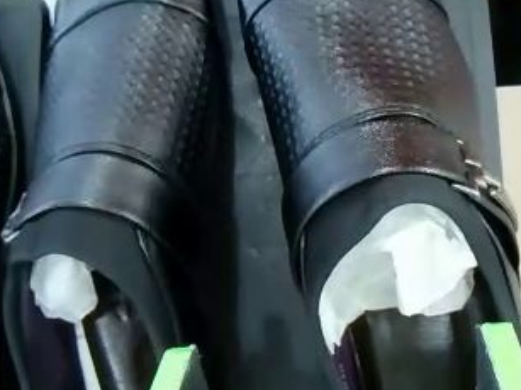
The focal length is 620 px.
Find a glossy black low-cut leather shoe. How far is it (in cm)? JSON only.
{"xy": [353, 53], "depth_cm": 20.8}
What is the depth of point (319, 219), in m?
0.183
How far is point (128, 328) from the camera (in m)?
0.233
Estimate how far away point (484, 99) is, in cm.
27.2
